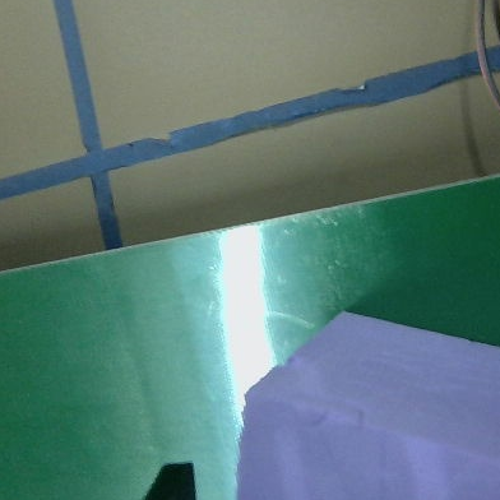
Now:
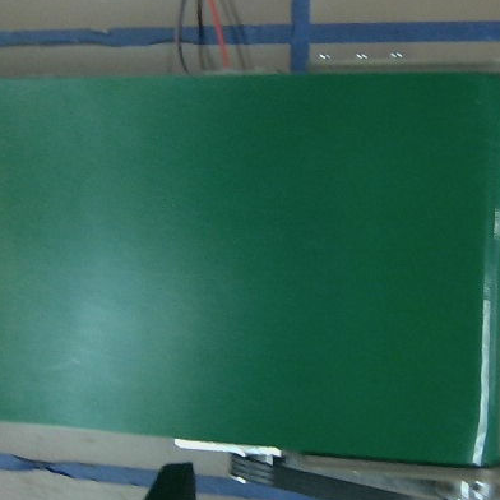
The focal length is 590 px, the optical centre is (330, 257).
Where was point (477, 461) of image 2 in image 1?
out of view
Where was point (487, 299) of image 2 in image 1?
out of view
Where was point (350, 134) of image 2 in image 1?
out of view
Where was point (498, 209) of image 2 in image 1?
out of view
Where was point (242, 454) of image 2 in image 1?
out of view
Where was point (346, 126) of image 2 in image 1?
out of view
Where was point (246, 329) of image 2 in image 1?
out of view
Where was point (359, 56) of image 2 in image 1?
out of view
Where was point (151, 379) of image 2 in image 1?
out of view
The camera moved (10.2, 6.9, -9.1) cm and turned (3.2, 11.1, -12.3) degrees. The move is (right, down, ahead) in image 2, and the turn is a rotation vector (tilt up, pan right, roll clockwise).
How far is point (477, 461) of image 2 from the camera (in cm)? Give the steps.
In image 1: out of view, so can't triangulate
Depth ≈ 22.7 cm
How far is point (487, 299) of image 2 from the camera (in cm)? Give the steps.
In image 1: out of view, so can't triangulate
Depth ≈ 22.7 cm
